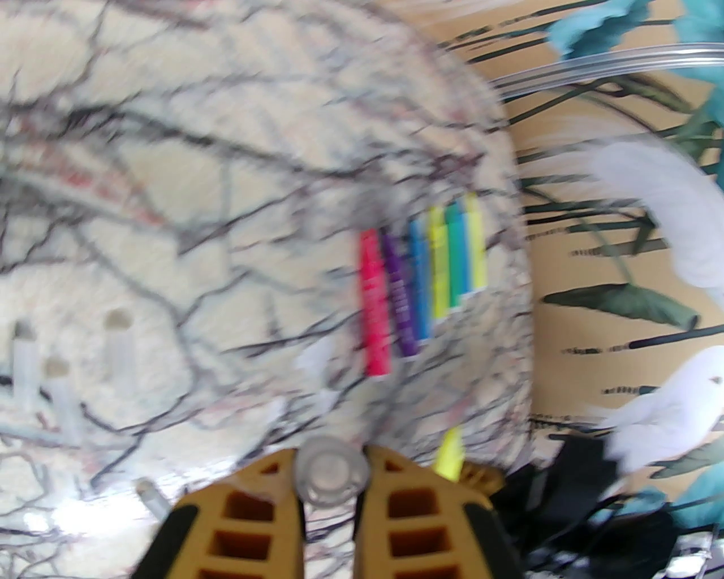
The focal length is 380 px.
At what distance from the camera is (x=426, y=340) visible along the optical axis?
368mm

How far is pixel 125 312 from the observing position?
181mm

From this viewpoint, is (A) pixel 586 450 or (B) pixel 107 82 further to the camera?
(B) pixel 107 82

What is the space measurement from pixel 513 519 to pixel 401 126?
367 millimetres

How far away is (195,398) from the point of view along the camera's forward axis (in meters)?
0.206

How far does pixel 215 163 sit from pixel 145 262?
0.251 ft

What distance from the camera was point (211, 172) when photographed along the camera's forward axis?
8.68 inches

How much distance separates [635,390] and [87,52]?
88.8 cm

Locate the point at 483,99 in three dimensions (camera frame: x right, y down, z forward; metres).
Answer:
(0.263, -0.301, 0.545)

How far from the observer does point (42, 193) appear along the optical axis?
0.488 feet

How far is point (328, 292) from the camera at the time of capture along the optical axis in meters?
0.281

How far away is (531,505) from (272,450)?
0.187m

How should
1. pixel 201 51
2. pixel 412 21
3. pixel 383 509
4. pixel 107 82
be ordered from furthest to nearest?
1. pixel 412 21
2. pixel 201 51
3. pixel 107 82
4. pixel 383 509

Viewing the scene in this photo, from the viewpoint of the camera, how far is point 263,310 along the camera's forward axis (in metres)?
0.243

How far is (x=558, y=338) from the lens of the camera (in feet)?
2.068

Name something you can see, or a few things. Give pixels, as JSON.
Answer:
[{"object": "clear cap", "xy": [331, 474]}]

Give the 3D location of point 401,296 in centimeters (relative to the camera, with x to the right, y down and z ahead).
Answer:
(6.3, 1.5, 32.4)

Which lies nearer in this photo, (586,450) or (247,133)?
(586,450)
